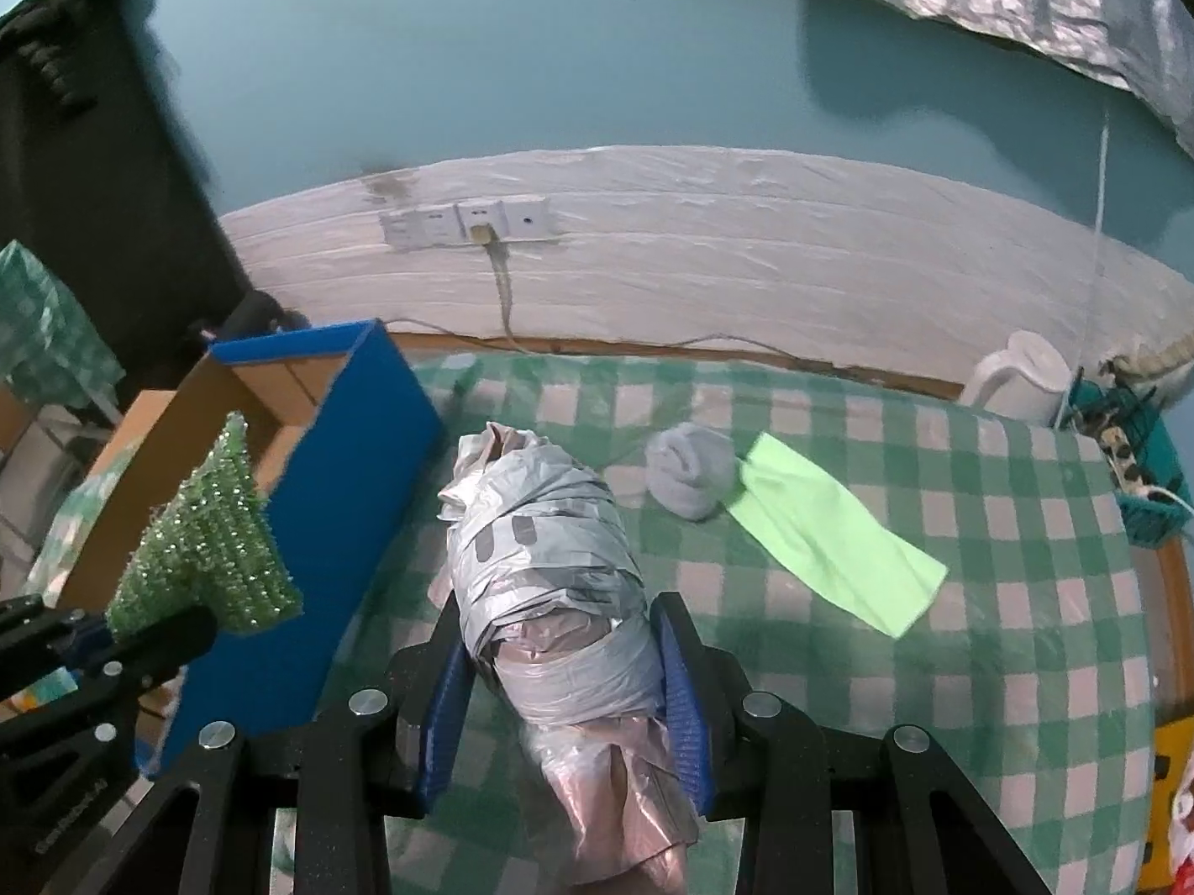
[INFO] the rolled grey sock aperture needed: 61 mm
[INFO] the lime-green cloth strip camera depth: 306 mm
